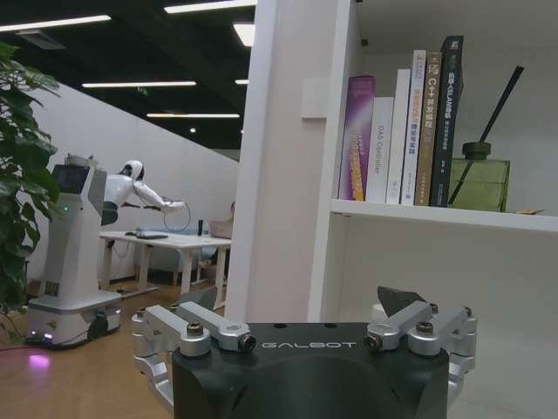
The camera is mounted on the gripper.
is pixel (47, 342) behind pixel (171, 47) depth-wise
Answer: no
What's the front-to-back distance from pixel (511, 55) to pixel (39, 395), relative to the camera (cm)?
Answer: 111 centimeters
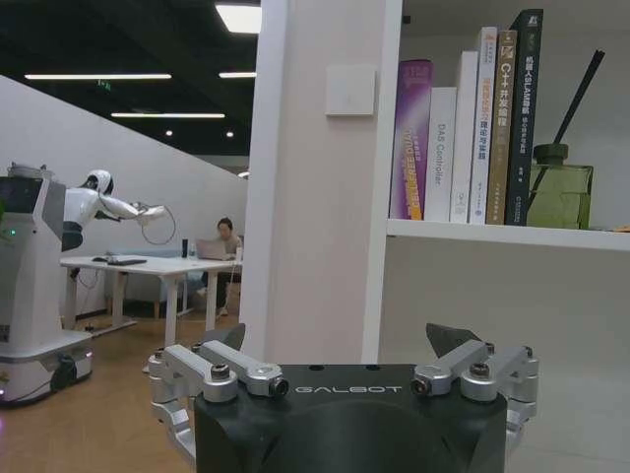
is pixel (188, 39) behind pixel (243, 87) depth-wise
Answer: no
What's the front-to-back distance from pixel (513, 286) to pixel (168, 172), relative to the camera (cm)?
Answer: 434 centimeters
